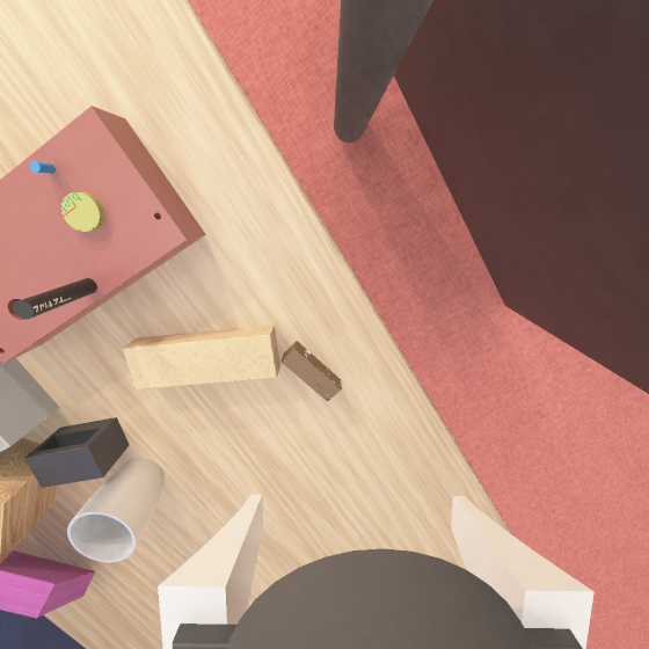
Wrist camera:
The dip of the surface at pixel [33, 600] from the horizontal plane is 52°.
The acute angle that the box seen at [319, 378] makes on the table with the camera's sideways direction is 44°.
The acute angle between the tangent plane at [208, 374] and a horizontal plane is 0°.
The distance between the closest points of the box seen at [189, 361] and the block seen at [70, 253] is 1.6in.
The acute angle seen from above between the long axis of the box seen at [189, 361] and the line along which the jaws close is 6°.
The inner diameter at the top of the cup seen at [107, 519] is 2.1in.
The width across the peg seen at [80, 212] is 1.0in.
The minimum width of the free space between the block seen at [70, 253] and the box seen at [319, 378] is 4.6in.
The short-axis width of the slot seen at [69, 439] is 0.9in.
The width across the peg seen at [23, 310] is 0.5in.
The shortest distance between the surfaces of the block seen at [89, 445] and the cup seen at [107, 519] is 0.4in.
